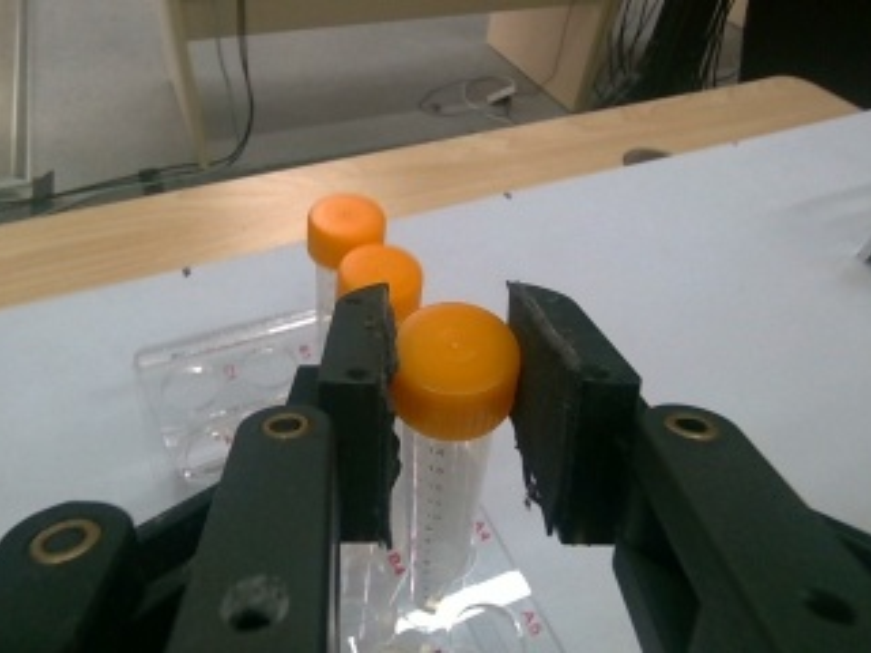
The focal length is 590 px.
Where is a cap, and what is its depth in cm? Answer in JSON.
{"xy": [458, 357], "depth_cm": 9.9}
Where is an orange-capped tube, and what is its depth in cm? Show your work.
Location: (379, 265)
Edges: (341, 261), (419, 293)
Span in pixels = sqrt((419 - 341)**2 + (293 - 261)**2) = 84 px
Actual span ~ 2.0 cm
Distance from the camera = focal length * actual span / span in pixels = 590 * 2.0 / 84 = 14.0 cm
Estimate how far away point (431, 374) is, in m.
0.097
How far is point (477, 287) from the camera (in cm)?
31.7
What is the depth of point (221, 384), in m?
0.181
